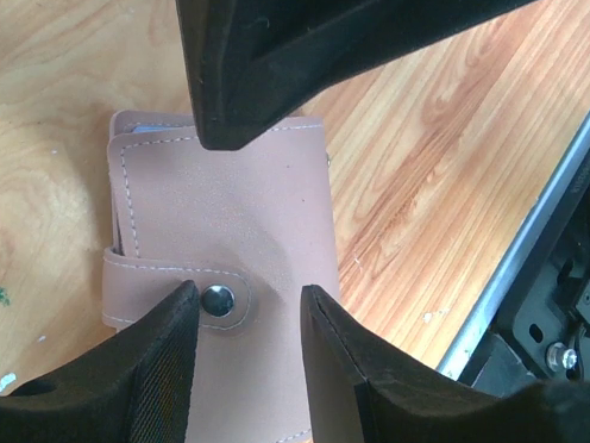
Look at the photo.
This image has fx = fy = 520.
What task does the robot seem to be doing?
Reaching for a pinkish wallet
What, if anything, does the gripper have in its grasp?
It doesn't seem to be gripping anything, though its fingers are right over a pinkish wallet.
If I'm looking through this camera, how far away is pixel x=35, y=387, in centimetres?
7.1 cm
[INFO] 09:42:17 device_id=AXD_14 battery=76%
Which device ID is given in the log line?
The device ID is AXD_14.
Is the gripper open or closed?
The gripper is open.
